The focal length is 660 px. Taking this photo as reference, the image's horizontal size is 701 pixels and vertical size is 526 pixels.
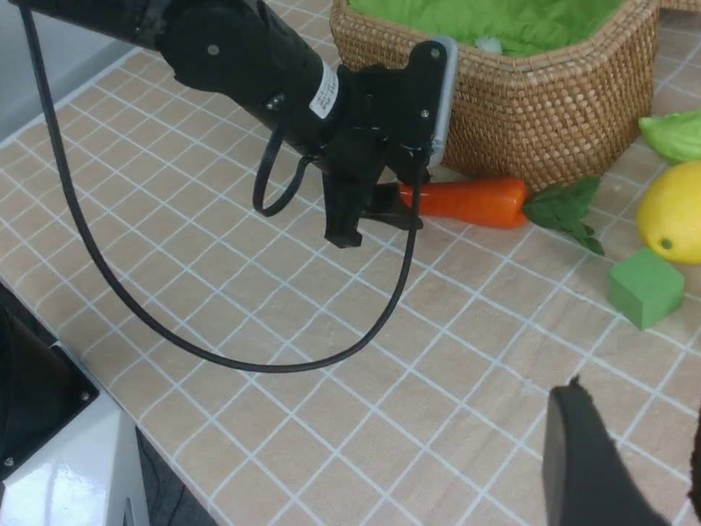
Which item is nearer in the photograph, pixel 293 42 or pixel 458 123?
pixel 293 42

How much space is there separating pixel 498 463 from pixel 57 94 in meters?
0.83

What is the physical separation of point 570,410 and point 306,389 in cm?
41.1

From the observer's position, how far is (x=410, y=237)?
49.2 centimetres

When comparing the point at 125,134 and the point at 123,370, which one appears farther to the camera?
the point at 125,134

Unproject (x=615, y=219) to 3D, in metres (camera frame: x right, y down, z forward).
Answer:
(0.210, -0.034, 0.516)

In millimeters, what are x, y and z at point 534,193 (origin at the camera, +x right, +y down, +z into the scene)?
(152, -58, 541)

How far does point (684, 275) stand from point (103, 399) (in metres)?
0.46

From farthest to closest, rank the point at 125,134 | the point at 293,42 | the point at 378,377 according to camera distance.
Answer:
the point at 125,134 > the point at 378,377 > the point at 293,42

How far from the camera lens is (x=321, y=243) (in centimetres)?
59.1

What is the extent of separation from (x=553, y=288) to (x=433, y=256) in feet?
0.34

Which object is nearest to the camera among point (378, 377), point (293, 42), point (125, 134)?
point (293, 42)

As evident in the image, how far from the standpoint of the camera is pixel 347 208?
47.2 cm

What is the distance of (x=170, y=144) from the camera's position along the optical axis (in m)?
0.76

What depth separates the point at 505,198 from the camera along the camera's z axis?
51.9 cm

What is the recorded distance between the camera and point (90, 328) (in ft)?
1.98

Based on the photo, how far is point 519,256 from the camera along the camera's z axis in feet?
1.70

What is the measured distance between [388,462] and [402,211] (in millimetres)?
179

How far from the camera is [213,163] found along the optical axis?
0.71m

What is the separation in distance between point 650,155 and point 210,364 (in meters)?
0.40

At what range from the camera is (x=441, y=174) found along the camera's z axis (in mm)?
601

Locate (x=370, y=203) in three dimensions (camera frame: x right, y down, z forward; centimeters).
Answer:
(1.5, -4.3, 48.3)

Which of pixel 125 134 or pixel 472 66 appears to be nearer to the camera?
pixel 472 66
